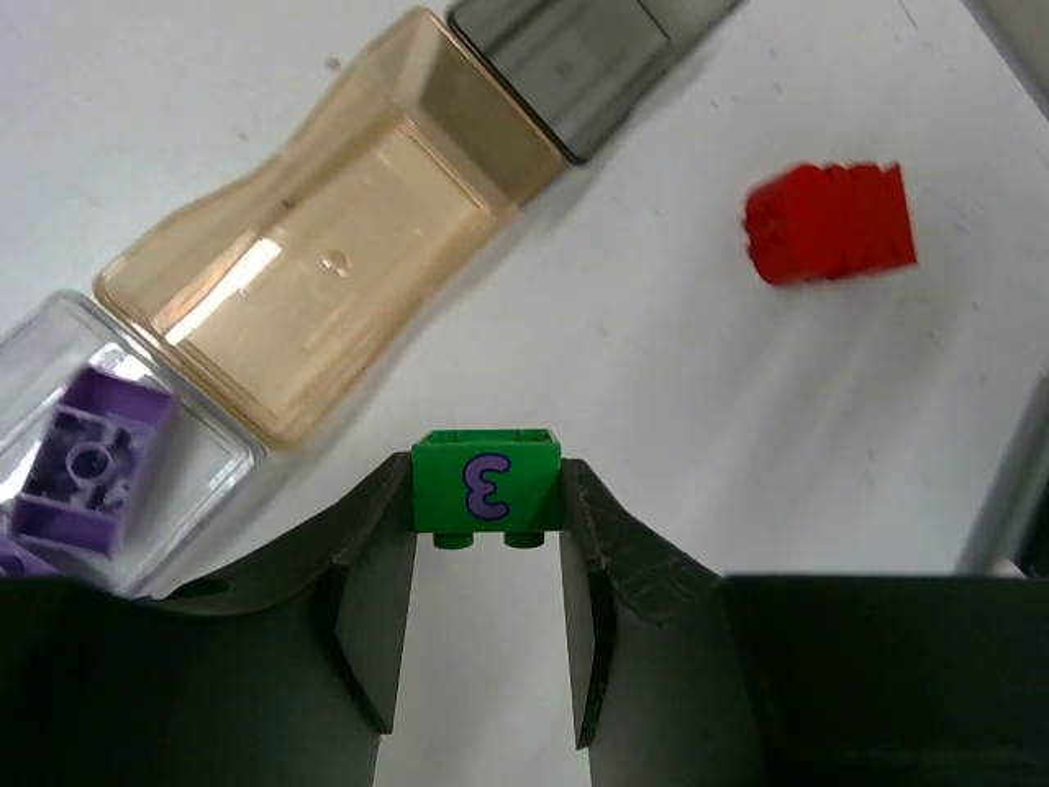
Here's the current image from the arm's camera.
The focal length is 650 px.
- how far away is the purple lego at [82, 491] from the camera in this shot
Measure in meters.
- 0.211 meters
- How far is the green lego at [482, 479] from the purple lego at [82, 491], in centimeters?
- 15.6 centimeters
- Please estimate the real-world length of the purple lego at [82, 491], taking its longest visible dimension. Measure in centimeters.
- 6.0 centimeters
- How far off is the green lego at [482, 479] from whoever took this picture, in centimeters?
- 13.6 centimeters
